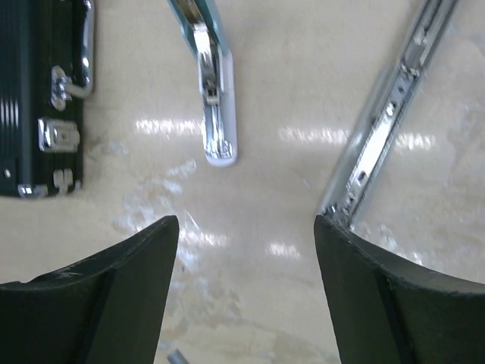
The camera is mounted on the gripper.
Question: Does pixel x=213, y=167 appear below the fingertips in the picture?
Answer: No.

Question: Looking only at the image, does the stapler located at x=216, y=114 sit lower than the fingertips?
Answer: No.

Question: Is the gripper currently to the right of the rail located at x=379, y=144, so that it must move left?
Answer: No.

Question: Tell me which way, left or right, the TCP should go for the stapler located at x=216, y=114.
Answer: Left.

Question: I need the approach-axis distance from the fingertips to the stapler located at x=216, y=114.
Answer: 13.1 cm.

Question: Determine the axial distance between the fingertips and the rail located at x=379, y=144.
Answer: 9.1 cm.

